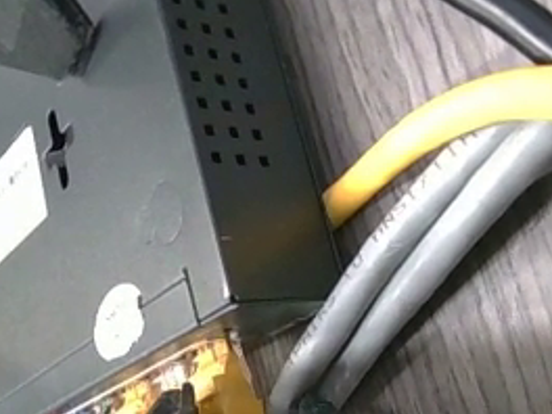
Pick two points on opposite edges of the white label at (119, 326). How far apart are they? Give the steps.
Real size ≈ 1.3 cm
Endpoints: (119, 285), (119, 356)
Apparent size = 356 − 285 = 71 px
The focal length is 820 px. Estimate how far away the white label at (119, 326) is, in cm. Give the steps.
Depth = focal length × real size / apparent size = 820 × 1.3 / 71 = 15.0 cm
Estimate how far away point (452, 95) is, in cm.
10.7
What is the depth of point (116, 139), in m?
0.147
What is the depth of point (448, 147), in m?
0.114
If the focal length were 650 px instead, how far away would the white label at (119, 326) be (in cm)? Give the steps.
Depth = focal length × real size / apparent size = 650 × 1.3 / 71 = 11.9 cm
